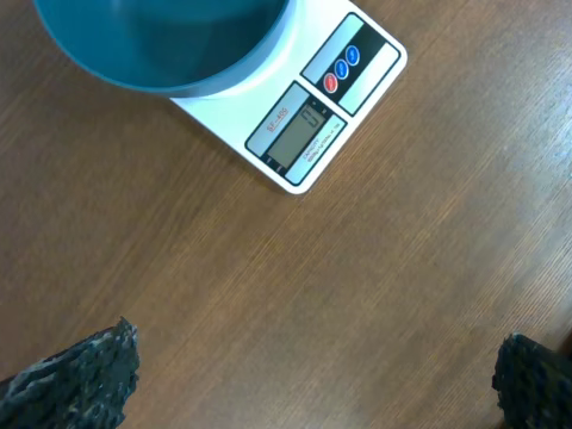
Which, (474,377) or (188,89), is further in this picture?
(474,377)

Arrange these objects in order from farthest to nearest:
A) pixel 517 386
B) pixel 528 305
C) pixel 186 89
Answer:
pixel 528 305 → pixel 186 89 → pixel 517 386

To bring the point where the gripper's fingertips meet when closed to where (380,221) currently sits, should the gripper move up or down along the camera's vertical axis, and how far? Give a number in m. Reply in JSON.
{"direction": "up", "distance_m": 0.028}

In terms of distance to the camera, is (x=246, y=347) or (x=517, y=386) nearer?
(x=517, y=386)

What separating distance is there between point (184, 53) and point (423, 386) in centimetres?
33.5

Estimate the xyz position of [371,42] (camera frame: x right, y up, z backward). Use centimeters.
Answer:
(7.0, 14.1, -31.1)

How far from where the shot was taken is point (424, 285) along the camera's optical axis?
0.316 metres

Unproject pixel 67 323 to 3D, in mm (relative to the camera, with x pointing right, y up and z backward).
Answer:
(-187, -94, -350)

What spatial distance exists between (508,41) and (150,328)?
0.395m

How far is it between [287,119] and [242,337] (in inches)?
7.31

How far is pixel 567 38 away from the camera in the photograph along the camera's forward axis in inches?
12.21

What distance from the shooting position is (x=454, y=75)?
0.320 meters

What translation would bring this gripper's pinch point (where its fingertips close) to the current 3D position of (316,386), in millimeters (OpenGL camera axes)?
(17, -111, -228)

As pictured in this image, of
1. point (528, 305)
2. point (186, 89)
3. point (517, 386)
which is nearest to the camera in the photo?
point (517, 386)

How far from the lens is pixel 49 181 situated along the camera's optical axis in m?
0.358

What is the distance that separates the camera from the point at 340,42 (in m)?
0.312

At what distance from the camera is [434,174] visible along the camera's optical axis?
31.9 cm

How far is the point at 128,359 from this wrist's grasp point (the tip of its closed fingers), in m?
0.046

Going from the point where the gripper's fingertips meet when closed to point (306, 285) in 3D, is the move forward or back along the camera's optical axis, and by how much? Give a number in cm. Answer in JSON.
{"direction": "forward", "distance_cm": 23.3}

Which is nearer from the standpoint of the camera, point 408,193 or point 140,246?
point 408,193

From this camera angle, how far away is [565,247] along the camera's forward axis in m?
0.303

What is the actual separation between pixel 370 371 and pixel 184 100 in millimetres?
271

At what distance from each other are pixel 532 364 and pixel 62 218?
37.1 cm

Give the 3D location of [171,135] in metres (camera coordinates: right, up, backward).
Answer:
(-0.099, 0.069, -0.347)

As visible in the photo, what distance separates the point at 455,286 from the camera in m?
0.313

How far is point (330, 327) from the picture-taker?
32.4 centimetres

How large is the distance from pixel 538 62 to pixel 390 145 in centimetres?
14.8
